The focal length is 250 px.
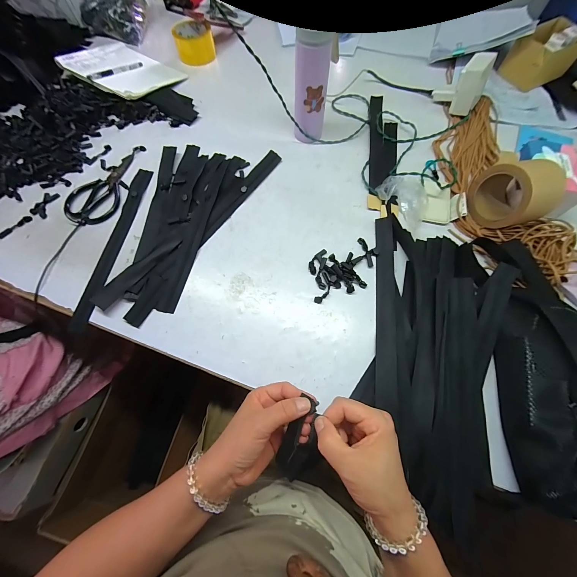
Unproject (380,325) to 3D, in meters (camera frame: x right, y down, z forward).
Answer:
(0.150, 0.060, 0.404)

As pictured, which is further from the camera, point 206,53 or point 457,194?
point 206,53

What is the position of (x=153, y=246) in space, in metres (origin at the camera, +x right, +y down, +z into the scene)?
(-0.250, -0.078, 0.461)

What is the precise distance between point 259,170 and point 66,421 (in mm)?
769

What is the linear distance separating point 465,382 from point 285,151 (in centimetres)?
55.8

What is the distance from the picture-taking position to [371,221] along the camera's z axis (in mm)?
483

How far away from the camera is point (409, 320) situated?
0.395 meters

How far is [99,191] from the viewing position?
0.503 m

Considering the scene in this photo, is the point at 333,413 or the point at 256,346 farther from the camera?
the point at 256,346

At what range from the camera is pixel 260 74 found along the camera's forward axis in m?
0.679

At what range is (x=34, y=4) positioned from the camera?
0.731 metres

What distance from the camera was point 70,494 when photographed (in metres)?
0.618

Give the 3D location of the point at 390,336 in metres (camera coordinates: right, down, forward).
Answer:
(0.160, 0.076, 0.388)

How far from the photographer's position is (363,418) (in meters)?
0.250

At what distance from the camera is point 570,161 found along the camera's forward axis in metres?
0.440

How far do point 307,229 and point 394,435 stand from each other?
1.174 feet

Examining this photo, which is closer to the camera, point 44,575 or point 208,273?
point 44,575

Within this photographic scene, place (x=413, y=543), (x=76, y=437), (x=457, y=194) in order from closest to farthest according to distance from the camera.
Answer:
(x=413, y=543)
(x=457, y=194)
(x=76, y=437)

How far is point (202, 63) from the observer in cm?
69.7

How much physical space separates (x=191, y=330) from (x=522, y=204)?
0.566m

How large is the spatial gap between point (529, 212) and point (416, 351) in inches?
11.37

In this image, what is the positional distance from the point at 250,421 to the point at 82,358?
613 mm

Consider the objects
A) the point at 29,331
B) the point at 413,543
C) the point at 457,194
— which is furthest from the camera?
the point at 29,331
